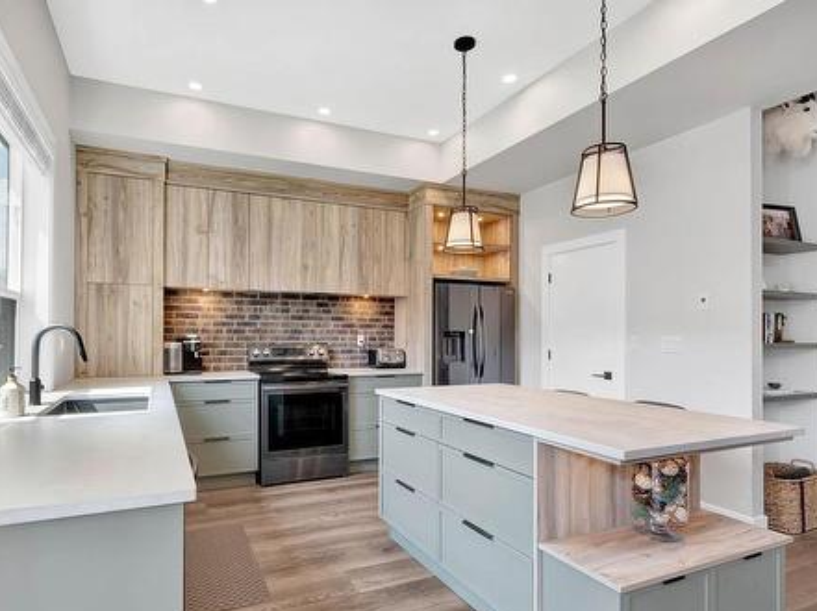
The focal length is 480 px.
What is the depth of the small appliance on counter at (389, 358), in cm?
480.1
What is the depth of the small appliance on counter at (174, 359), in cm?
407.4
